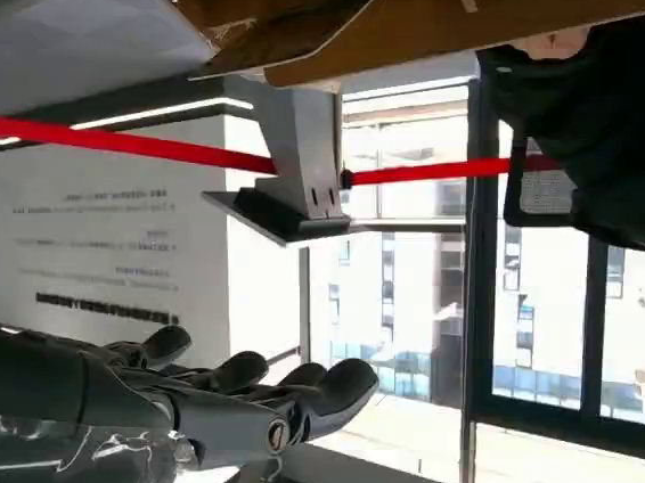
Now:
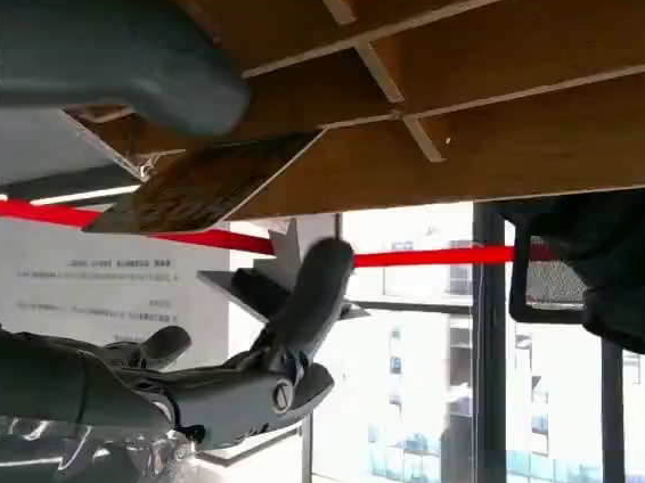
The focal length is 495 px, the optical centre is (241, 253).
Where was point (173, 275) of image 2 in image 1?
[170, 204]
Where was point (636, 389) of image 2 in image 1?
[617, 303]
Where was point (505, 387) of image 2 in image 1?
[494, 304]
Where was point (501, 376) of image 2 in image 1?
[491, 294]
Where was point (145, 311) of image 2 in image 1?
[143, 242]
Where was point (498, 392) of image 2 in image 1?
[487, 310]
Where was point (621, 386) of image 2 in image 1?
[604, 298]
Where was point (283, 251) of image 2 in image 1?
[285, 170]
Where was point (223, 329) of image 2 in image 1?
[222, 257]
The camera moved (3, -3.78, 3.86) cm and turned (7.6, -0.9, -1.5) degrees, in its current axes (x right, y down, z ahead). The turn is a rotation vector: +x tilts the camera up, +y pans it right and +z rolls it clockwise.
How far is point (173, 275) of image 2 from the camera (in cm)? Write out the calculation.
In image 1: (170, 204)
Lens distortion: small
Corrected for the turn = (170, 204) rotated by (-7.6, 0.9, 1.5) degrees = (179, 268)
Parallax in y = 268 − 275 = -7 px, too small to triangulate
Depth ≈ 358.1 cm
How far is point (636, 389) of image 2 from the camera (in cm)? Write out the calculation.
In image 1: (617, 303)
Lens distortion: small
Corrected for the turn = (617, 303) rotated by (-7.6, 0.9, 1.5) degrees = (636, 382)
Parallax in y = 382 − 389 = -7 px, too small to triangulate
Depth ≈ 271.8 cm
